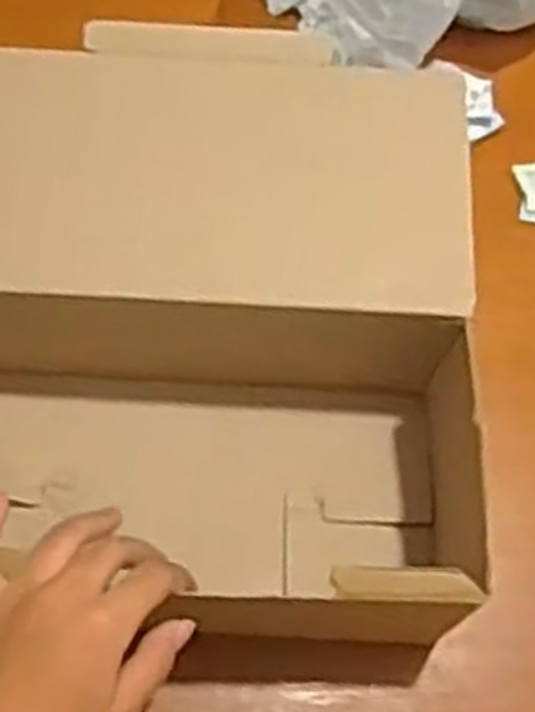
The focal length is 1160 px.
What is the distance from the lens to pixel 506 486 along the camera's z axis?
2.142 ft

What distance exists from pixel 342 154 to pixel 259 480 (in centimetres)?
17.6

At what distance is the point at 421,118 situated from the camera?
0.599 m

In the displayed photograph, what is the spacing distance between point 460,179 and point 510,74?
0.660 ft

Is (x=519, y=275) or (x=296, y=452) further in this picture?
(x=519, y=275)

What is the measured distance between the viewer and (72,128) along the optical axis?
591 mm

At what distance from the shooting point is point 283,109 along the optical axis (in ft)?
1.991

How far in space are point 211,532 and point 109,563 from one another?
0.415ft

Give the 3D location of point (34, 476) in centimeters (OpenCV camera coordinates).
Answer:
(-12.5, 6.5, 61.1)

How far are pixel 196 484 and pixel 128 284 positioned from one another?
0.380 ft

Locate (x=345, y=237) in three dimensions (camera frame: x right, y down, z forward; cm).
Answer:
(3.9, -6.0, 58.8)

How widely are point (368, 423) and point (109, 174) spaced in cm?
19.3

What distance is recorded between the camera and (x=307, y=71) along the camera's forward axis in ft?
2.008

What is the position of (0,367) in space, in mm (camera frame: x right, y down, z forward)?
(-148, 7, 632)

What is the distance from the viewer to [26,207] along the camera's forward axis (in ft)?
1.885

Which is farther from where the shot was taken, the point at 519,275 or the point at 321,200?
the point at 519,275

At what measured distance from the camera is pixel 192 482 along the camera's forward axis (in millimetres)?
619

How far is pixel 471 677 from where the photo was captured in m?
0.599

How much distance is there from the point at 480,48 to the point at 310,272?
10.21 inches

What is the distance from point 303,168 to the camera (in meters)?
0.598
